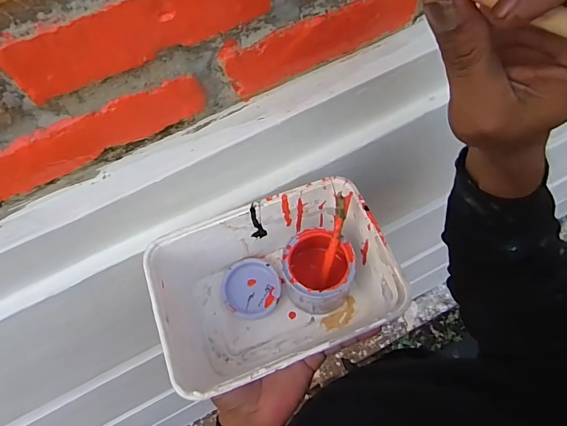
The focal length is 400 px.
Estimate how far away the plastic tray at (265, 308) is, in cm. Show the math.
Edges: (157, 330), (384, 237)
Physical size ≈ 19.7 cm
Apparent size = sqrt((384 - 157)^2 + (330 - 237)^2) = 245 px
Distance = focal length * physical size / apparent size = 400 * 19.7 / 245 = 32.2 cm
